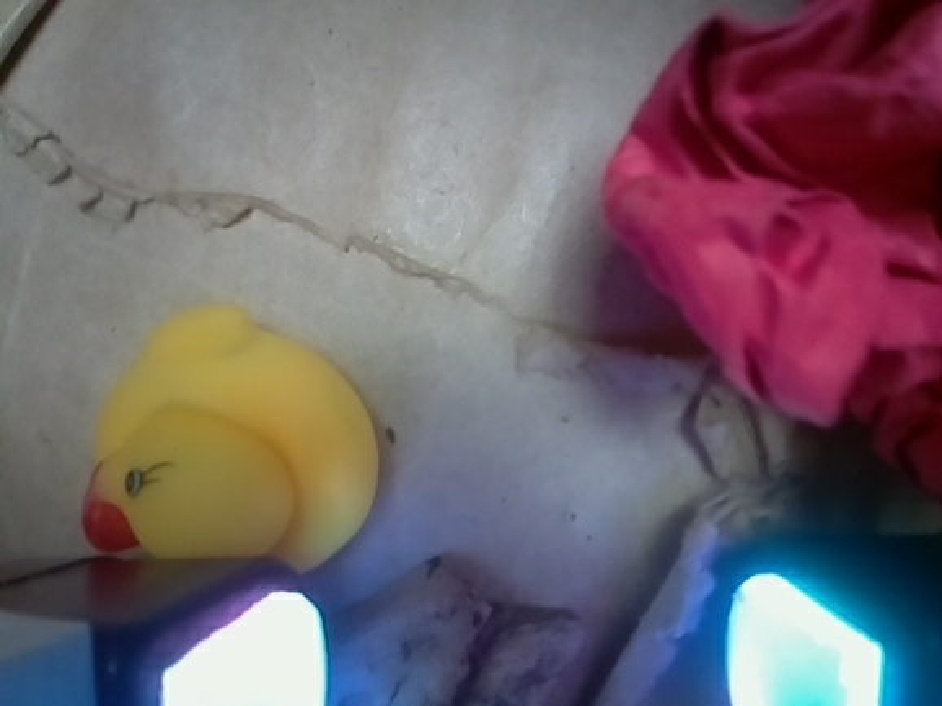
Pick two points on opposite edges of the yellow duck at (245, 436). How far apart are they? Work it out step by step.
Physical span ≈ 3.3 cm
Edges: (100, 423), (377, 448)
Span in the image = √((377 - 100)² + (448 - 423)²) = 278 px
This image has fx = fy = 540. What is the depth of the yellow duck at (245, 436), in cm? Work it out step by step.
Depth = focal length · physical span / span in the image = 540 · 3.3 / 278 = 6.4 cm
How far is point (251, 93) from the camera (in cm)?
6.3
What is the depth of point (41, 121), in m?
0.060
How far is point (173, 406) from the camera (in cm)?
6.2
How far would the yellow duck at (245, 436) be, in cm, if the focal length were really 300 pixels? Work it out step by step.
Depth = focal length · physical span / span in the image = 300 · 3.3 / 278 = 3.6 cm
